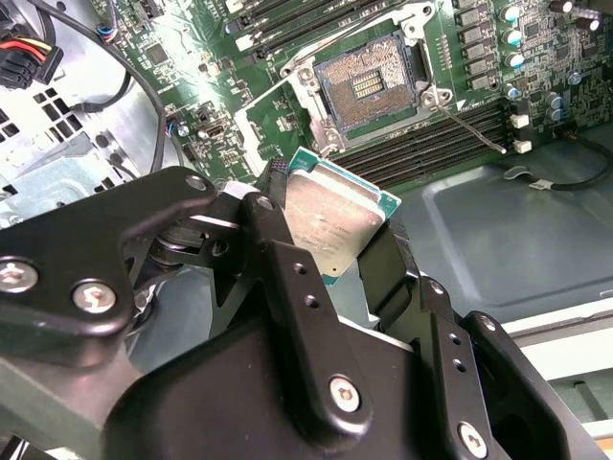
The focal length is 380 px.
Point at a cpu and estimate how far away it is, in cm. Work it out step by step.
Pixel: (330, 225)
Edge pixels: (286, 178), (366, 244)
Apparent size = √((366 − 286)² + (244 − 178)²) = 104 px
True size ≈ 4.2 cm
Depth = focal length × true size / apparent size = 380 × 4.2 / 104 = 15.3 cm
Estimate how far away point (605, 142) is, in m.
0.25
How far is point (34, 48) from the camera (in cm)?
21.1
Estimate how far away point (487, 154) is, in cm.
28.3
